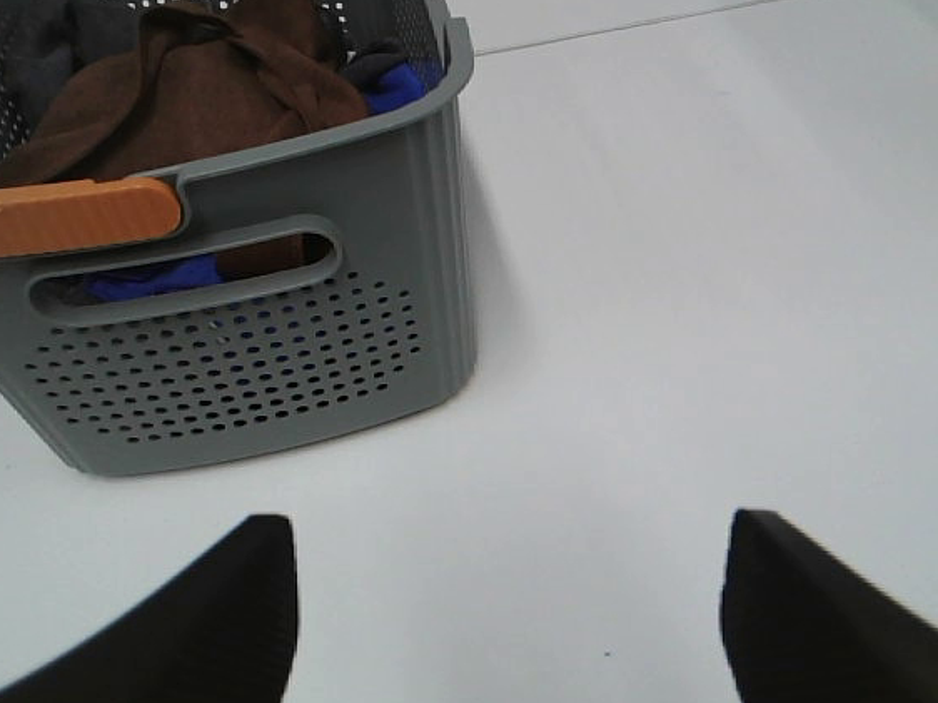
Operator: What planar nudge makes the fingers point straight at the brown towel at (179, 91)?
a) left: 180mm / down: 45mm
b) right: 180mm / up: 45mm
c) left: 180mm / up: 45mm
d) right: 180mm / down: 45mm
Robot: c) left: 180mm / up: 45mm
Operator: What planar nudge makes the fingers point straight at the orange grip at (77, 216)?
a) right: 147mm / up: 15mm
b) left: 147mm / up: 15mm
Robot: b) left: 147mm / up: 15mm
Operator: Going 100mm along the direction the fingers point: short of the orange grip at (77, 216) still?
a) No
b) Yes
Robot: b) Yes
